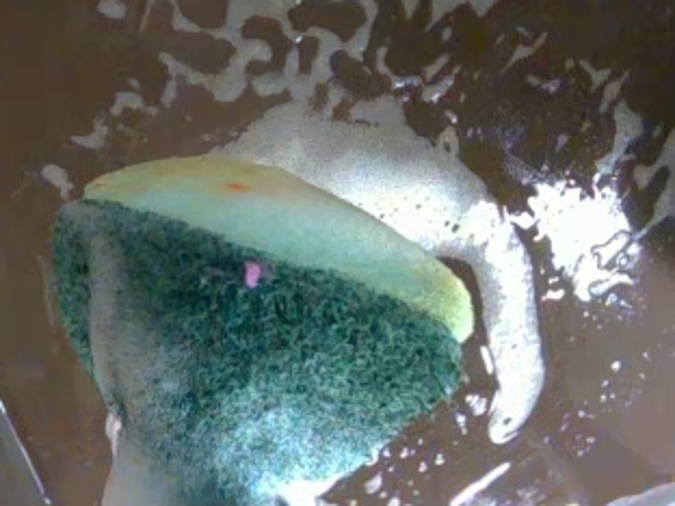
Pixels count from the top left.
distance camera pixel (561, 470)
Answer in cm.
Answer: 28.1
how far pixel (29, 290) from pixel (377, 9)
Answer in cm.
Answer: 11.2
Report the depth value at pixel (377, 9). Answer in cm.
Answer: 17.7
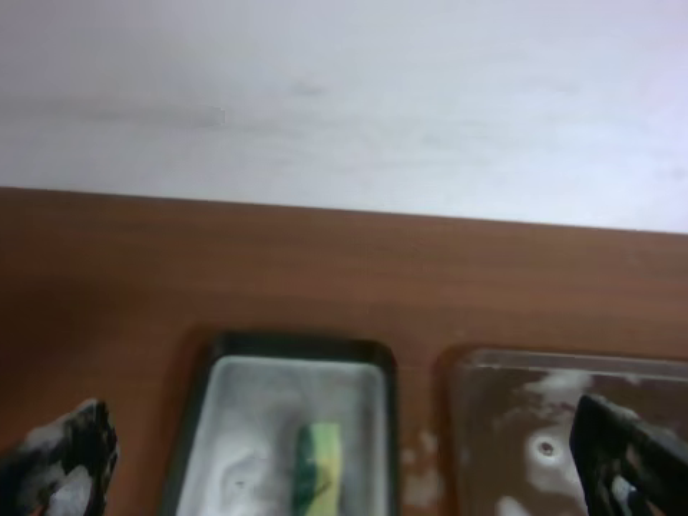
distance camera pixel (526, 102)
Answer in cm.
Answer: 50.1
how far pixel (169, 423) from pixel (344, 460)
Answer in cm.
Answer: 16.7
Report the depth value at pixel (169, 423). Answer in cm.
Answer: 43.4
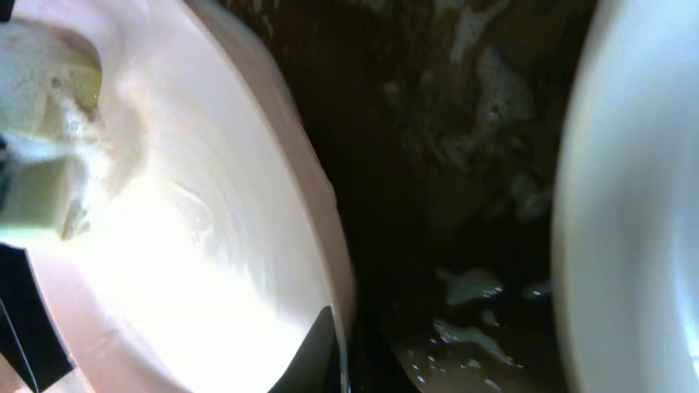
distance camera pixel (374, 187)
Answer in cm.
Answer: 9.0
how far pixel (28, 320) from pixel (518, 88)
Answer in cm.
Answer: 29.8
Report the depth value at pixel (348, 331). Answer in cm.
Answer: 8.6
